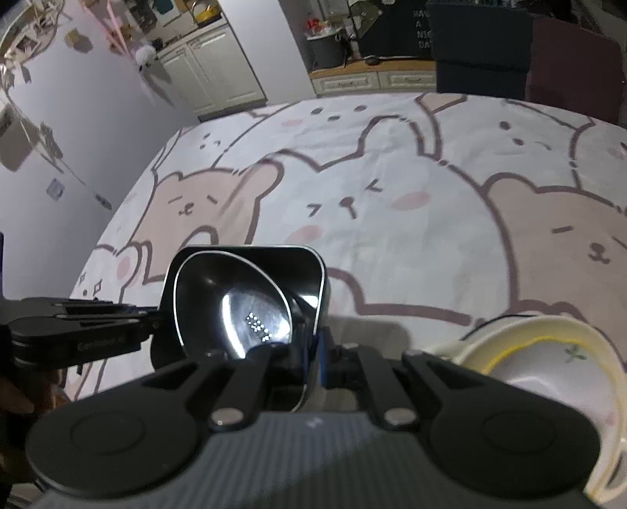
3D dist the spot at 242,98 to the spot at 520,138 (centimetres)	247
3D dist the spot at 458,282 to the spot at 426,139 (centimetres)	24
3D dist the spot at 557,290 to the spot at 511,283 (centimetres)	6
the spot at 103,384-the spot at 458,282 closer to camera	spot at 458,282
